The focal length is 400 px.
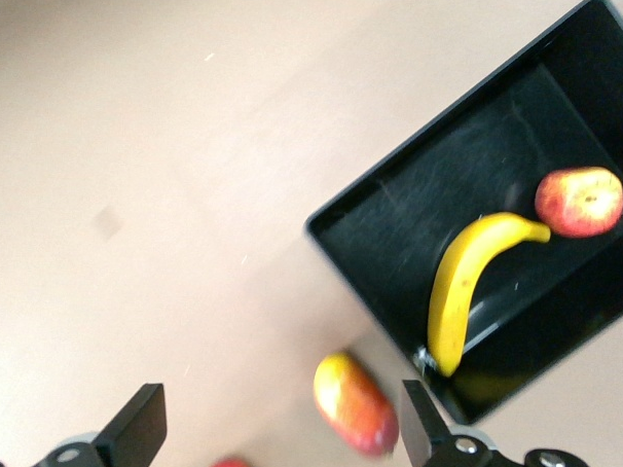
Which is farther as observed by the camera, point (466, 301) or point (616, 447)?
point (616, 447)

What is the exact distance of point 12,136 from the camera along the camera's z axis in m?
0.444

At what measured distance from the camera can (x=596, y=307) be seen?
1.261ft

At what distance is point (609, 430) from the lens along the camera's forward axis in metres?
0.459

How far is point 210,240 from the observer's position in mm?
447

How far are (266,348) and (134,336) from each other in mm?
153

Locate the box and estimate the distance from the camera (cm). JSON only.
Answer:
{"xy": [390, 229], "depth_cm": 44.6}

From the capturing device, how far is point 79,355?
455 mm

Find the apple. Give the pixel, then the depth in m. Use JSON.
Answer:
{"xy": [580, 202], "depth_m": 0.381}

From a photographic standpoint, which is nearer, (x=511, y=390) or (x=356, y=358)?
(x=511, y=390)

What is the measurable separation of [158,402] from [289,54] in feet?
1.285

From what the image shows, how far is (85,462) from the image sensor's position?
9.9 cm

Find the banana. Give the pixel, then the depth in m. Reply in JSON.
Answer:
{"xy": [463, 287], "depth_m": 0.409}

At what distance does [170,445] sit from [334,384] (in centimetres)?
21.7

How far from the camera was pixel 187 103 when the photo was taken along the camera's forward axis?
0.441 metres

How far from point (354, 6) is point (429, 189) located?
21.5cm

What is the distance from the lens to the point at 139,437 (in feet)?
0.411

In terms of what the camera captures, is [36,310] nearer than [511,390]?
No

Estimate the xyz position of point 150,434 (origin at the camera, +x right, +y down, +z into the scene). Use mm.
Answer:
(-55, 69, 135)

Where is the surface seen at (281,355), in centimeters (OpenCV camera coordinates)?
(-3.5, 14.0, 45.3)
